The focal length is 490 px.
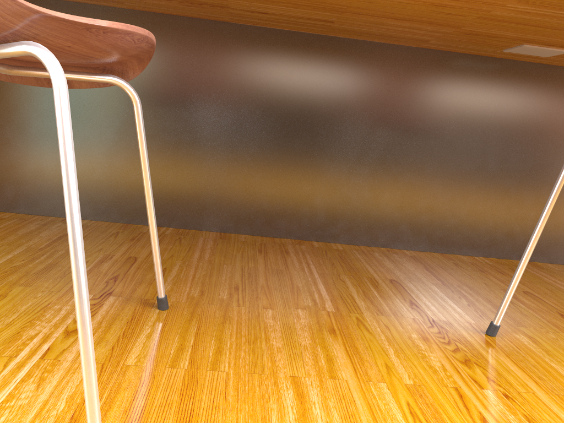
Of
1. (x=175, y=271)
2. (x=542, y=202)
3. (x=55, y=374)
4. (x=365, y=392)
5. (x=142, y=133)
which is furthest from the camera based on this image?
(x=542, y=202)

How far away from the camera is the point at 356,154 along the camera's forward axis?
135 cm

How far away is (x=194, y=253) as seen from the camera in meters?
1.13

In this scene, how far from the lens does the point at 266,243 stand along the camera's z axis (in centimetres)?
130

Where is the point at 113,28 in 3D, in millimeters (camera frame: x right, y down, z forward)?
(-160, -174, 464)

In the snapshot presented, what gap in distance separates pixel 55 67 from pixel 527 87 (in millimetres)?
1291

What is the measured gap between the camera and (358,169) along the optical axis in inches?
53.4

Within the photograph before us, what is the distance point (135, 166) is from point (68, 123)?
92cm

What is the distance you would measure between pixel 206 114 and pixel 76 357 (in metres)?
0.81

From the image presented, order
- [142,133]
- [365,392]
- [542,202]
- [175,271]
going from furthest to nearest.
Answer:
1. [542,202]
2. [175,271]
3. [142,133]
4. [365,392]

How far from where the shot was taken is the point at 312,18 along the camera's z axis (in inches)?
43.4

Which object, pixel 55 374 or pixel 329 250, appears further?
pixel 329 250

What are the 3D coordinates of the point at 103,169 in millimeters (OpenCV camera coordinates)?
(-477, -113, 1307)

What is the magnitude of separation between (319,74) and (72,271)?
3.31 feet

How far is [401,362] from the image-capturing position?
2.32ft

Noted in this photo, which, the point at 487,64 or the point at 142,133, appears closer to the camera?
the point at 142,133

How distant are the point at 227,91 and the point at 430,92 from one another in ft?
1.80

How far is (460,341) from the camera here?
0.81 metres

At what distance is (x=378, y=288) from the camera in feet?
3.38

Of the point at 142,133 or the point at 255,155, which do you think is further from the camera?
the point at 255,155

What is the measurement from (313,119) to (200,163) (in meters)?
0.33

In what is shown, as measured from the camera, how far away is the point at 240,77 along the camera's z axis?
50.7 inches

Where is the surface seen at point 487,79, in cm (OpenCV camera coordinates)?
(56, -36, 133)
